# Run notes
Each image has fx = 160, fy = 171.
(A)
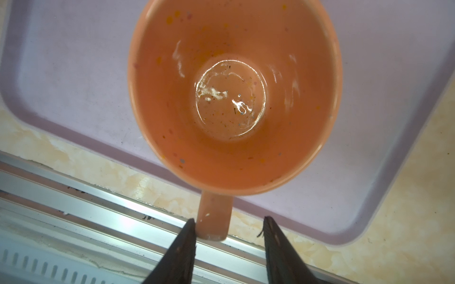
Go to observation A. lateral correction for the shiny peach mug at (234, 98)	0.6 cm to the right
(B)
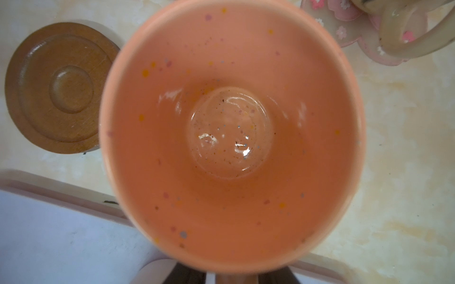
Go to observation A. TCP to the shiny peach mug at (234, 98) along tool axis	7.8 cm
